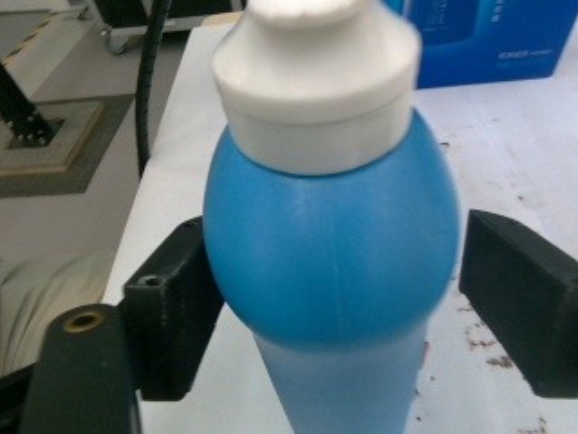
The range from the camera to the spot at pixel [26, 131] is 1454 millimetres.
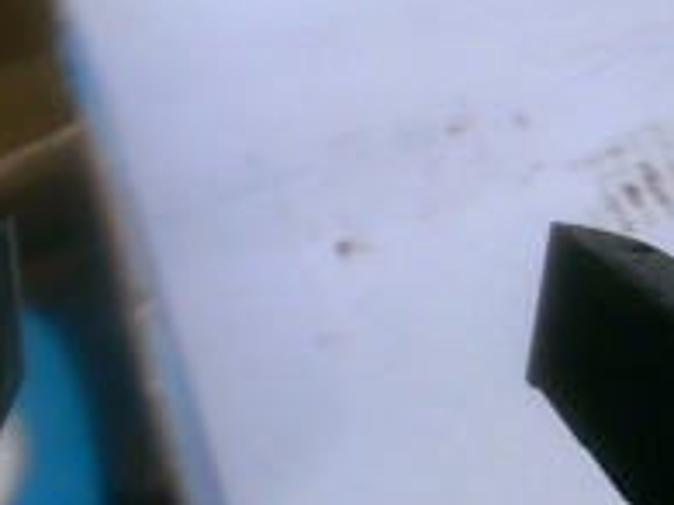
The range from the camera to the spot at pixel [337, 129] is 350 millimetres.
